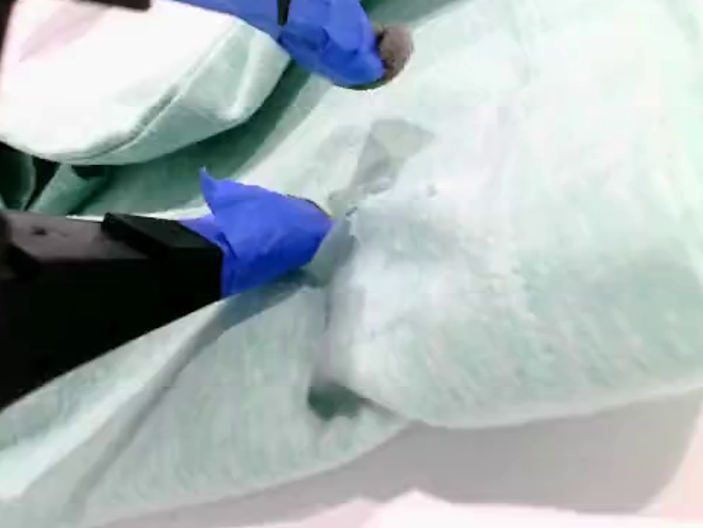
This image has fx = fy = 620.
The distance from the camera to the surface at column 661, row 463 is 4 inches.
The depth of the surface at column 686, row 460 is 4 inches.
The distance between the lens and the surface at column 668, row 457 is 4 inches.
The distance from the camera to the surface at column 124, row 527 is 5 inches.
